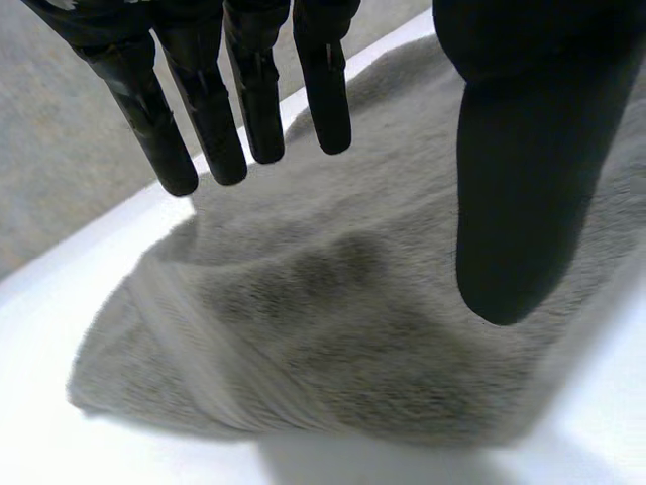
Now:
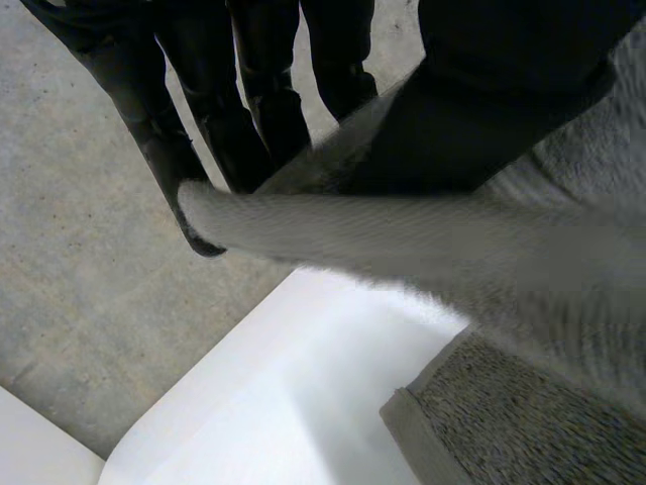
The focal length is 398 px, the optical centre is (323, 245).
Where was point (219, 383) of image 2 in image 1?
[71, 254]
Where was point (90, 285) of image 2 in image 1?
out of view
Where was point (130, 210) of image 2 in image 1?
[8, 112]
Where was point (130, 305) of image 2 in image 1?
[4, 189]
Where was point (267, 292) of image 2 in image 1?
[126, 198]
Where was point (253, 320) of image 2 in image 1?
[109, 217]
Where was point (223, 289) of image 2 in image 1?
[88, 190]
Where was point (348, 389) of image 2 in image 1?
[138, 254]
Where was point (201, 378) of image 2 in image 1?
[60, 251]
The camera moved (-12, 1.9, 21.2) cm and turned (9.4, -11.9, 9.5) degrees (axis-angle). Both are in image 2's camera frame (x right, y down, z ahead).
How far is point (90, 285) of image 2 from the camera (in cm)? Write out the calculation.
Match in image 1: out of view, so can't triangulate
Depth by eye ≈ 46.7 cm
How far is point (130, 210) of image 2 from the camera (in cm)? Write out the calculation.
Match in image 1: (8, 112)
Lens distortion: small
Corrected for the turn = (8, 112) rotated by (-9.4, 11.9, -9.5) degrees = (122, 232)
Disparity in y = 232 − 210 = 22 px
Pixels from centre = 232 − 245 = -13 px
Depth = (focal length × move down − pixels from centre × move ahead) ÷ disparity = (398 × 1.9 − (-13) × 21.2) ÷ 22 = (756.2 − (-275.6)) ÷ 22 = 1031.8 ÷ 22 = 46.9 cm
